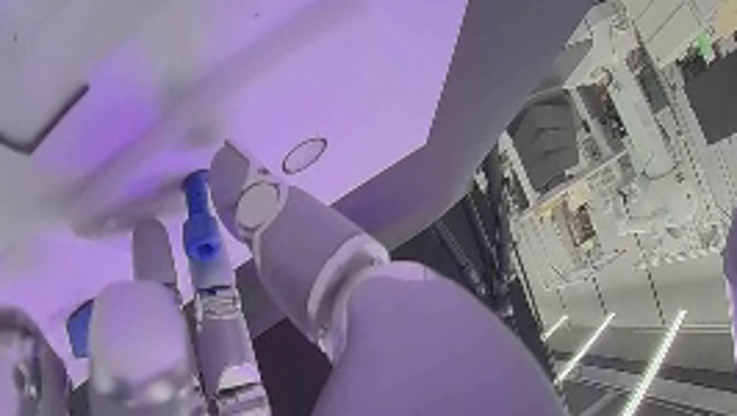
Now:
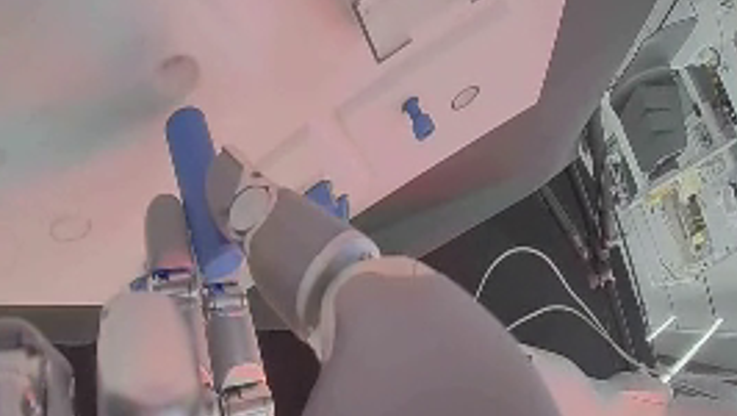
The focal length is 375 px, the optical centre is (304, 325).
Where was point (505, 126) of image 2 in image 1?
[383, 175]
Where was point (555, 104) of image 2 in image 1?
[447, 142]
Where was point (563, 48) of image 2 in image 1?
[465, 71]
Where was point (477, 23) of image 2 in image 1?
[308, 30]
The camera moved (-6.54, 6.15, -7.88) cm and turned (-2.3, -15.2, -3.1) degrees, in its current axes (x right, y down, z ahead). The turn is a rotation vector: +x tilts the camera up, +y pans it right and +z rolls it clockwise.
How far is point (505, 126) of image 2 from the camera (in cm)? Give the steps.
In image 1: (383, 175)
Lens distortion: too large to triangulate
Estimated depth ~ 31.1 cm
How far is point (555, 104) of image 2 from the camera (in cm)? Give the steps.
In image 1: (447, 142)
Lens distortion: too large to triangulate
Estimated depth ~ 31.2 cm
